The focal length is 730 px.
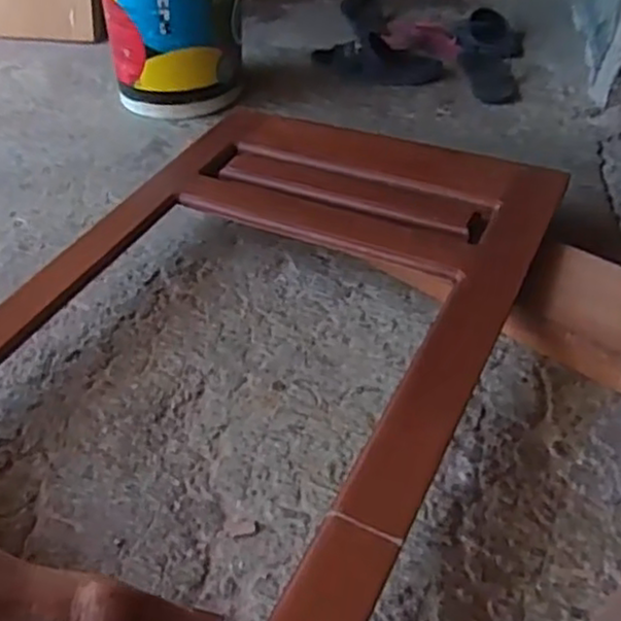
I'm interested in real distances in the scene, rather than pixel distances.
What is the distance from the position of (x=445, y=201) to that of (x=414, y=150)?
15.3cm

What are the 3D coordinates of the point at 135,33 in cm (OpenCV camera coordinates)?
(-34.1, -53.4, 140.0)

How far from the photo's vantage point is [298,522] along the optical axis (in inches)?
32.00

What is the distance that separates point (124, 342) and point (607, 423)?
0.62 metres

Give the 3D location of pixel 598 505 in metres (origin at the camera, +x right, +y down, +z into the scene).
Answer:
(0.311, 0.215, 0.851)

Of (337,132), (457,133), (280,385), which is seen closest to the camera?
(280,385)

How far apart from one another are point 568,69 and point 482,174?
2.185 feet

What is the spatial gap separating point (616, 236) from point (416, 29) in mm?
913

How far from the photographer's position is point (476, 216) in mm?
1080

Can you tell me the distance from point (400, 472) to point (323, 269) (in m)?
0.46

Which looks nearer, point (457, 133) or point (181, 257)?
point (181, 257)

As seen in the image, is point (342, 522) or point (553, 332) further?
point (553, 332)

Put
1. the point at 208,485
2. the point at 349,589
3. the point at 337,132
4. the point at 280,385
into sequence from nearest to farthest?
1. the point at 349,589
2. the point at 208,485
3. the point at 280,385
4. the point at 337,132

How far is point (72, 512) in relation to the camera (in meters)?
0.80

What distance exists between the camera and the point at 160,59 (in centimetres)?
141.8

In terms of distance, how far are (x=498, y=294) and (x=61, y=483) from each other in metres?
0.58

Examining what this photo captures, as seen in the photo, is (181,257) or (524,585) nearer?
(524,585)

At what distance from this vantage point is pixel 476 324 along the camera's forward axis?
2.952 feet

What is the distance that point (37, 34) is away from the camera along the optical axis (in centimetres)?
179.5

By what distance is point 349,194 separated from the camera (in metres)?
1.17

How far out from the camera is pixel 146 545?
78.3 centimetres

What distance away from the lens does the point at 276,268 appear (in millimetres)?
1146

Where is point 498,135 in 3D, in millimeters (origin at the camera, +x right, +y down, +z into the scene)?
(348, -330, 1470)
